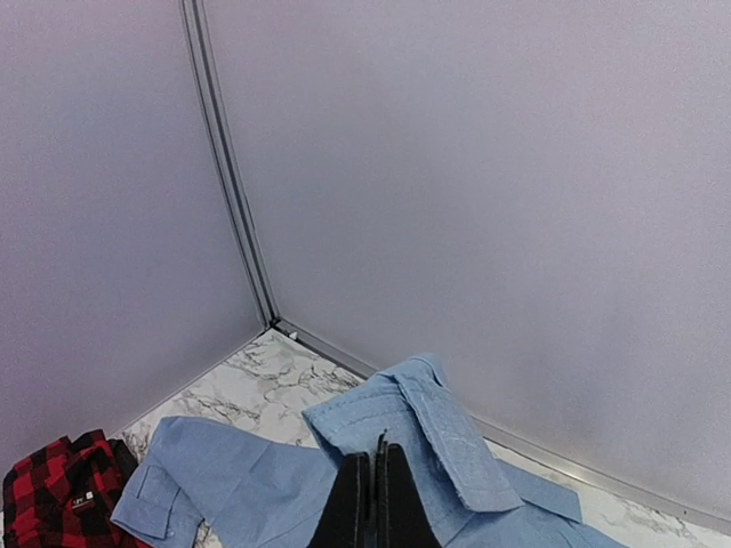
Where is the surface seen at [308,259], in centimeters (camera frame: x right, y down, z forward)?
(-7.6, -1.8, 63.1)

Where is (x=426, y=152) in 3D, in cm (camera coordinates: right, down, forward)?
(7.2, -12.2, 38.8)

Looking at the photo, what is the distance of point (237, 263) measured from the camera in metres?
0.749

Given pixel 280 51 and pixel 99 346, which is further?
pixel 99 346

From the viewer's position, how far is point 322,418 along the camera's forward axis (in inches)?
4.40

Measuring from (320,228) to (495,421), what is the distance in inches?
14.57

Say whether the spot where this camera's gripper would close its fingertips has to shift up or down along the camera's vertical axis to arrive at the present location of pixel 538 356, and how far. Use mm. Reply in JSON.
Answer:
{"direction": "down", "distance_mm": 43}

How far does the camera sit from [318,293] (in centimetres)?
65.6

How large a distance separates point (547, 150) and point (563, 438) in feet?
1.137

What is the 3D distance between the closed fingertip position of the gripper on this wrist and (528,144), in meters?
0.307

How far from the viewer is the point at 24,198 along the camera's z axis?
425 millimetres

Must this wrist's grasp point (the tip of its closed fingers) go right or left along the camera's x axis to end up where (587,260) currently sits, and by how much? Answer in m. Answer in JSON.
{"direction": "right", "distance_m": 0.208}

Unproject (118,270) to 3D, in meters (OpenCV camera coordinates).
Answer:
(-0.392, -0.002, 0.569)

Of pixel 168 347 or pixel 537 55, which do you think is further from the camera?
pixel 168 347

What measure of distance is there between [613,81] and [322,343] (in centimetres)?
60.9

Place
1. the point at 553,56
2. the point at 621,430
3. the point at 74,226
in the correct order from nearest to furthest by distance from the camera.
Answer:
the point at 553,56 → the point at 621,430 → the point at 74,226

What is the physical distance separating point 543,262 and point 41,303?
2.240 feet

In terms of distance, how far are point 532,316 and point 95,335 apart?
649mm

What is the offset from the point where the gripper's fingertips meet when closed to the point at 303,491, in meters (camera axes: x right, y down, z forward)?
(-0.069, 0.230, 0.353)

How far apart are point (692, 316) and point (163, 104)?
750 millimetres

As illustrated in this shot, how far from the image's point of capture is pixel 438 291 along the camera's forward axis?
0.463 meters

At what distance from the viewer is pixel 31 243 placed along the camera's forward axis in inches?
17.62

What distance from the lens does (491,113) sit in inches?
12.53

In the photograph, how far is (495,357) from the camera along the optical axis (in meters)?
0.444

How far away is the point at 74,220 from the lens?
49.6cm

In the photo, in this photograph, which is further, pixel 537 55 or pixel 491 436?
pixel 491 436

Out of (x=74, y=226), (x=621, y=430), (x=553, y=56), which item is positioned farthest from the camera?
(x=74, y=226)
